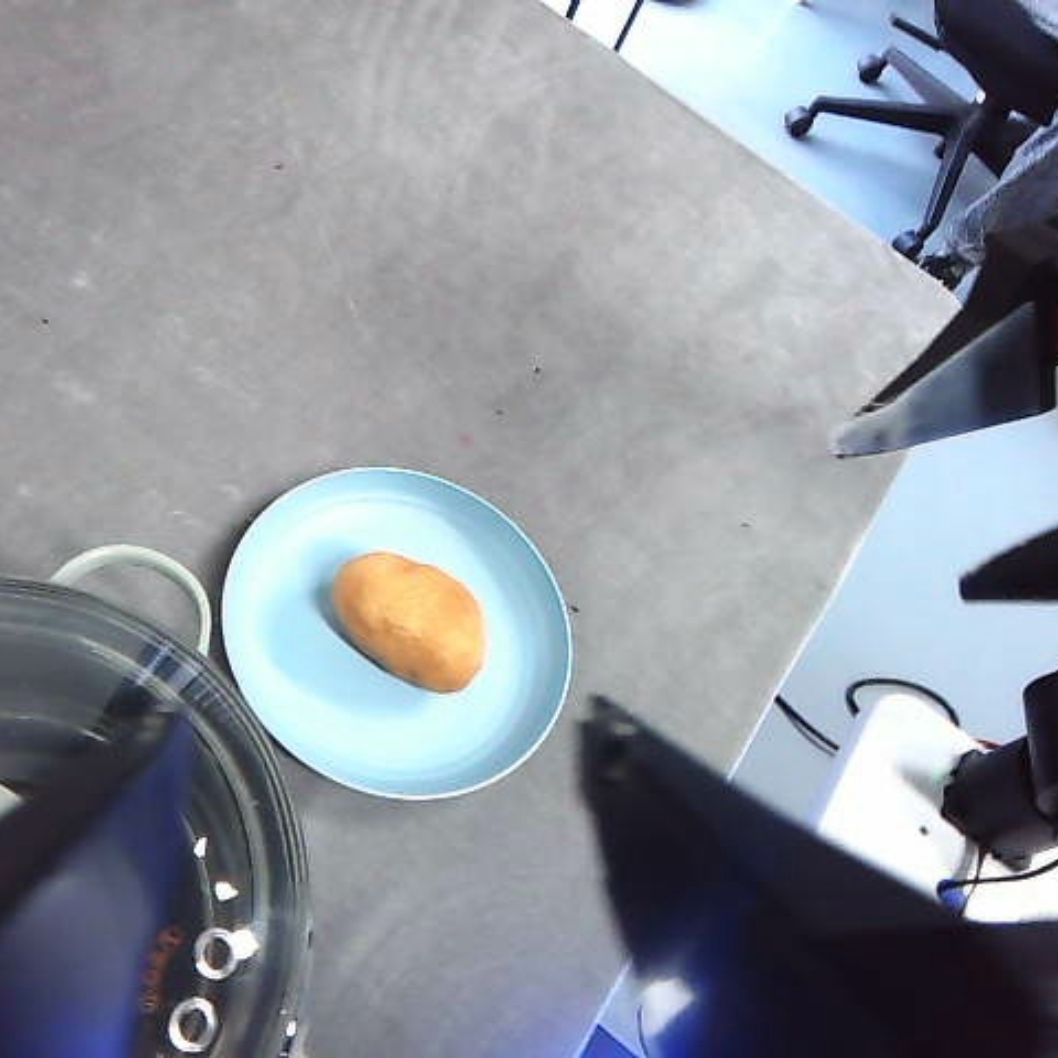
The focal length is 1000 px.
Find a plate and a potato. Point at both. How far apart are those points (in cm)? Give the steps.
Plate: at (305, 684), depth ≈ 54.2 cm
Potato: at (408, 620), depth ≈ 52.2 cm
Offset in the image plane ≈ 6.7 cm
Depth offset = 54.2 - 52.2 = 2.0 cm
Distance = √(offset in the image plane² + depth offset²) = √(6.7² + 2.0²) = 7.0 cm
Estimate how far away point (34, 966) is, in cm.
8.7
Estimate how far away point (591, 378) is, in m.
0.703
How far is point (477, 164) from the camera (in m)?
0.788
